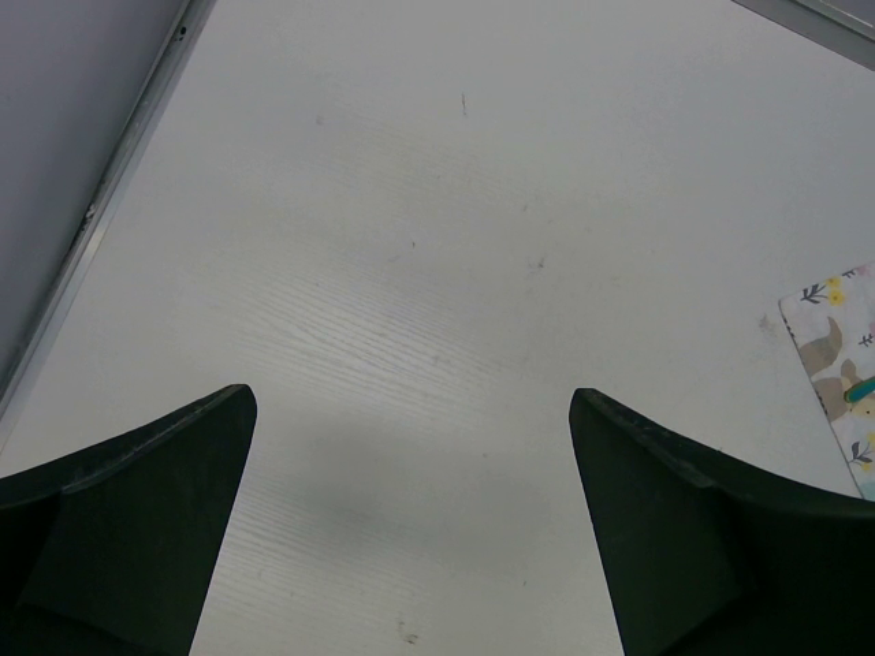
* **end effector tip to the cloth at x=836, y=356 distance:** 0.432 m
